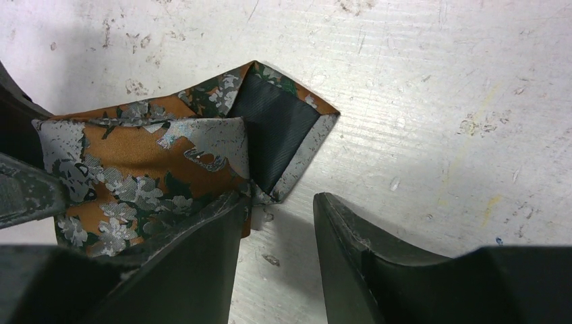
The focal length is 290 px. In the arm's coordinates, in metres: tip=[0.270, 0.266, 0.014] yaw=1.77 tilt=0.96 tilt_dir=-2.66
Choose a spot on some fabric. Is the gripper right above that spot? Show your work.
Fabric: at (146, 158)
Spot straight below the gripper: (284, 196)
Gap right in the image: about -0.044 m
Gap up in the image: about 0.019 m
Image right, in the arm's axes = (cos(yaw), sin(yaw)) = (cos(1.77), sin(1.77)) = (-0.198, 0.980)
Image up, in the arm's axes = (-sin(yaw), cos(yaw)) = (-0.980, -0.198)
Move = gap right * image right + gap up * image up = -0.044 * (-0.198, 0.980) + 0.019 * (-0.980, -0.198) = (-0.010, -0.047) m
Target = tip + move = (0.270, 0.266) + (-0.010, -0.047) = (0.260, 0.219) m
Length of the move = sqrt((-0.010)^2 + (-0.047)^2) = 0.048 m
Lined up (within 0.02 m)? 0.048 >= 0.02, so no
